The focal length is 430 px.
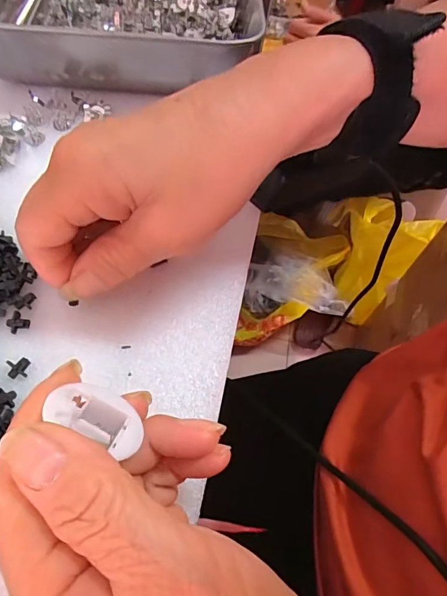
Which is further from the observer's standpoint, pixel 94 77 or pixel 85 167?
pixel 94 77

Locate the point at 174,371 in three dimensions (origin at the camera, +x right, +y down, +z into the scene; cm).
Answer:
(-2.3, 3.5, 20.1)

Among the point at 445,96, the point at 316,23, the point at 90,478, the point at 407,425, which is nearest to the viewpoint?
the point at 90,478

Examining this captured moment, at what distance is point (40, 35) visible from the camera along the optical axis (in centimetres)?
25.5

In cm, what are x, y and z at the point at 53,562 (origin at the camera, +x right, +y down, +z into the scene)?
(-4.4, 6.8, 10.7)

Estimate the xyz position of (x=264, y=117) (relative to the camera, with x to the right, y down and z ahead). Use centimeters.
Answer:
(1.5, -6.7, 16.7)

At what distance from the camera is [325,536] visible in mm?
280

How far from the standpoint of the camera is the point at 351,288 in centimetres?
102.1

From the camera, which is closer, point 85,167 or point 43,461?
point 43,461

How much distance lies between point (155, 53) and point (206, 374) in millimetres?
199

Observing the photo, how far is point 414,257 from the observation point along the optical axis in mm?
839

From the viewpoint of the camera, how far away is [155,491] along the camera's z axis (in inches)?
6.10

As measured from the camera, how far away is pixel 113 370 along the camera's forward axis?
0.655 ft

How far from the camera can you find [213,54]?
269mm

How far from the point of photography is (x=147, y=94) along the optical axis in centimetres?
30.1

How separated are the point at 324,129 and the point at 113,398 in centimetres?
13.9

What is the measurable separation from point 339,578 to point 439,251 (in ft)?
2.052

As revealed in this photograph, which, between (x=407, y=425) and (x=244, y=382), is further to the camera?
(x=244, y=382)

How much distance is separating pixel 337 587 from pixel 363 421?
108mm

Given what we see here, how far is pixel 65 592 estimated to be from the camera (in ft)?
0.338

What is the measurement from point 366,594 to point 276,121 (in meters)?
0.257

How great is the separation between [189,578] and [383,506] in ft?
0.665

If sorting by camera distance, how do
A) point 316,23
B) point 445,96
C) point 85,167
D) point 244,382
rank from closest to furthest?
point 85,167 < point 445,96 < point 244,382 < point 316,23
